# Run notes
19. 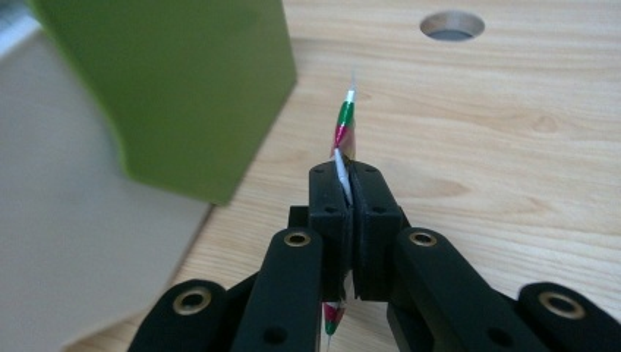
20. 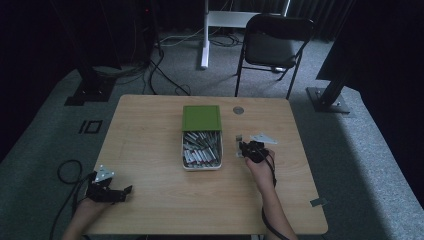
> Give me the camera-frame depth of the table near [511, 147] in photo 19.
178mm
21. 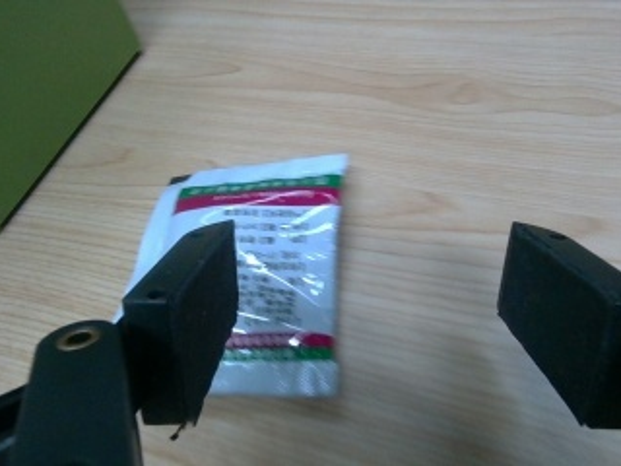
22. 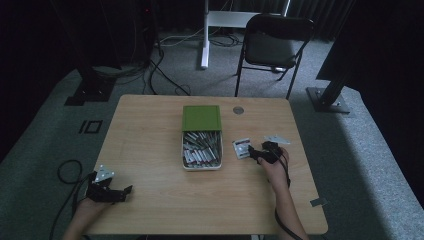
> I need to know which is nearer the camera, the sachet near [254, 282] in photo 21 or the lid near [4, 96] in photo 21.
the sachet
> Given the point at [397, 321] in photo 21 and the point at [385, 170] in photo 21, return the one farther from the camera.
the point at [385, 170] in photo 21
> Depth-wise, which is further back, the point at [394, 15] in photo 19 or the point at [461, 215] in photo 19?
the point at [394, 15] in photo 19
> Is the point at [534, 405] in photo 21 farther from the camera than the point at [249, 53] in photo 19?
no
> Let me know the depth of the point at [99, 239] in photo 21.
155mm
